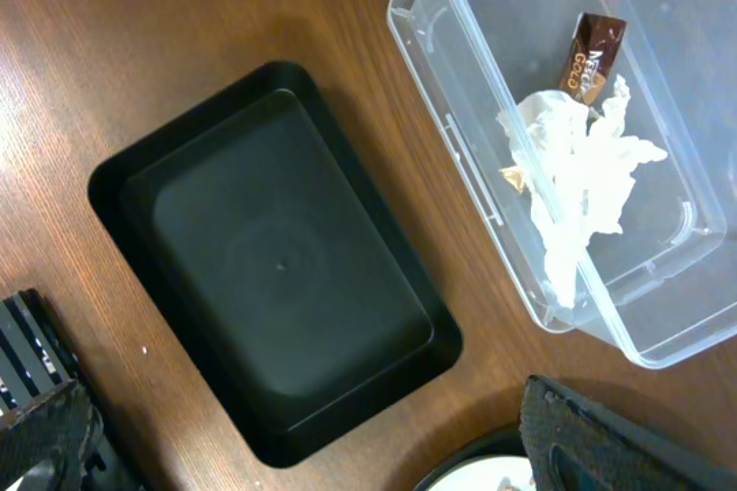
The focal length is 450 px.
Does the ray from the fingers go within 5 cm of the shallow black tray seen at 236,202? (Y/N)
N
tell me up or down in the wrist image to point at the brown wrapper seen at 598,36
up
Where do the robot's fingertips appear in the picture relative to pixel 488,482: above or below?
above
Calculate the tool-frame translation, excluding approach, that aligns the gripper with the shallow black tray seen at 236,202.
5.9 cm left; 5.5 cm down
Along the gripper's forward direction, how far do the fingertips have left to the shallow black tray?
27.0 cm
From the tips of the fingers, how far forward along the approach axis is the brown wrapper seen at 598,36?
32.3 cm
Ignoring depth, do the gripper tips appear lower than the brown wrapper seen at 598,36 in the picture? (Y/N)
Y
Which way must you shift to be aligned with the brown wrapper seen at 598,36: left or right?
right
